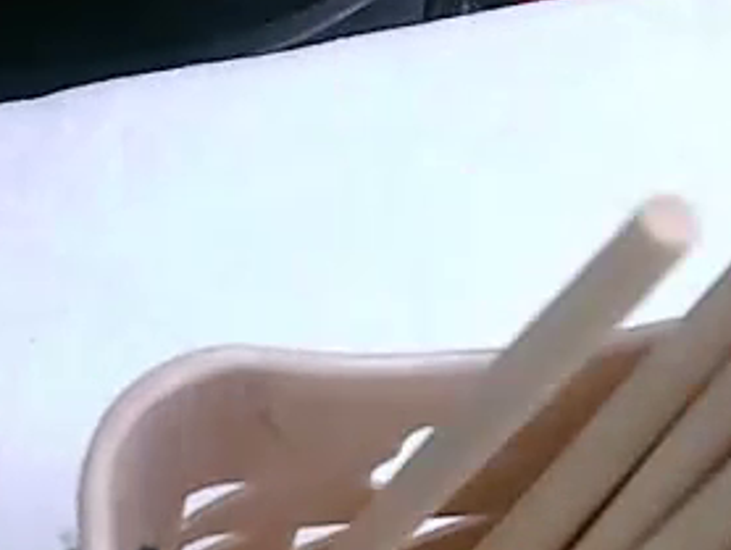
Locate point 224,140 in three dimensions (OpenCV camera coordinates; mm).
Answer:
(-39, -38, 338)

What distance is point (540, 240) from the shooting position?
13.15 inches

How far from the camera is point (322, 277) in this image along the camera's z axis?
31.9cm

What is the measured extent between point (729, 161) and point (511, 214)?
0.064 m

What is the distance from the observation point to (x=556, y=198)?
1.121 feet

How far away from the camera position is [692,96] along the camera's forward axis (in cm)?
36.6

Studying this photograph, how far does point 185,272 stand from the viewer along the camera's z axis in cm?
31.5

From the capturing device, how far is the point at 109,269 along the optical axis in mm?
312

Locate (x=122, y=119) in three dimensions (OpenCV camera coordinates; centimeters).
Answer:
(-6.9, -4.5, 33.8)

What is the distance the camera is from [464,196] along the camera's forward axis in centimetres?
33.8

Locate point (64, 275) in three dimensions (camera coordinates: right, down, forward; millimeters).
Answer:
(-79, 0, 309)

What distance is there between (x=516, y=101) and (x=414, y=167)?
0.039 meters

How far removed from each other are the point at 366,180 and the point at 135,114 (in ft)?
0.226

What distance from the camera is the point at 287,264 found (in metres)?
0.320

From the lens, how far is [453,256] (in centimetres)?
32.8
